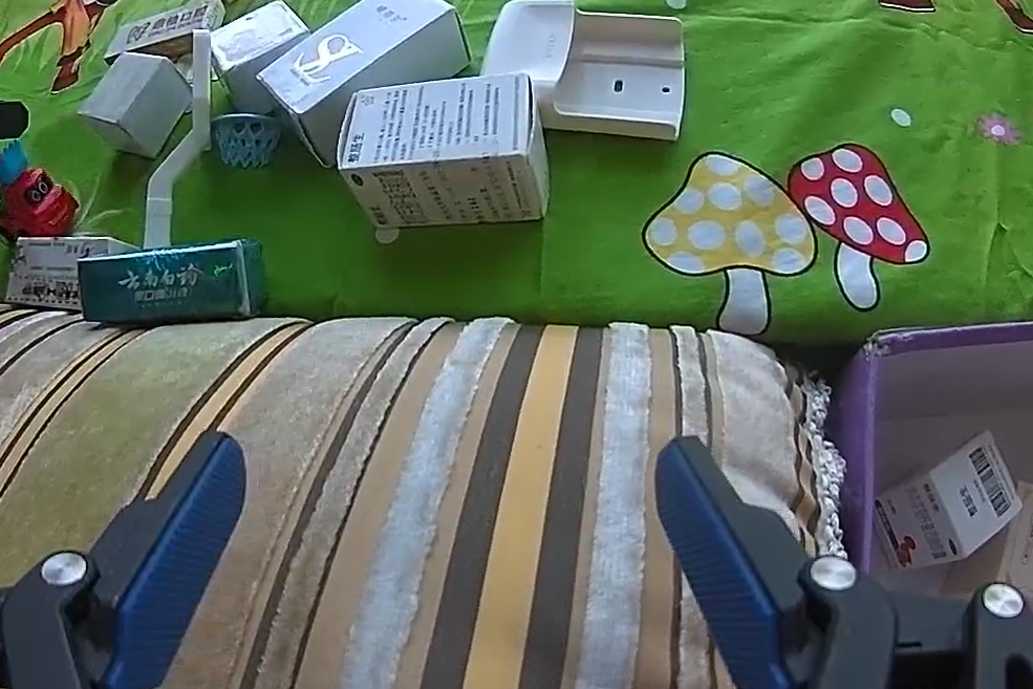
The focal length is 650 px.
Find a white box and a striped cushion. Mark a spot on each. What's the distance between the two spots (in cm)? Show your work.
White box: at (455, 150), depth ≈ 21.4 cm
Striped cushion: at (450, 680), depth ≈ 10.3 cm
Gap across the image ≈ 11.6 cm
Depth gap = 21.4 − 10.3 = 11.1 cm
Total distance = √(gap across the image² + depth gap²) = √(11.6² + 11.1²) = 16.1 cm
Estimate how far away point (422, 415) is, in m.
0.16
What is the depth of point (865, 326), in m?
0.19
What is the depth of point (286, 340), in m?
0.20
